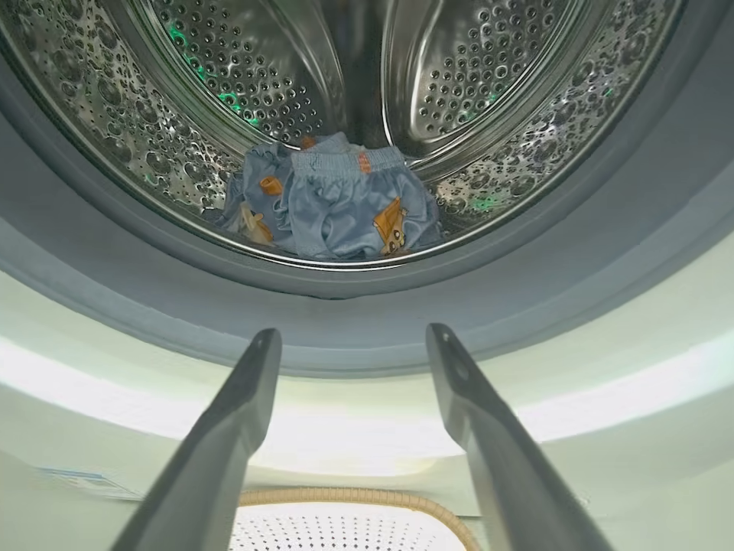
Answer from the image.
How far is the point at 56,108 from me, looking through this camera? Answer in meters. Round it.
0.17 m

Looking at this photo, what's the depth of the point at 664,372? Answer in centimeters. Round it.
19 cm

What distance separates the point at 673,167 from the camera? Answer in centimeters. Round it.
13 cm

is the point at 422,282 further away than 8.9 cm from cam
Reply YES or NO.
YES

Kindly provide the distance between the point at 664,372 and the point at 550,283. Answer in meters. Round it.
0.09 m

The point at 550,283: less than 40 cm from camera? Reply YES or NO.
YES

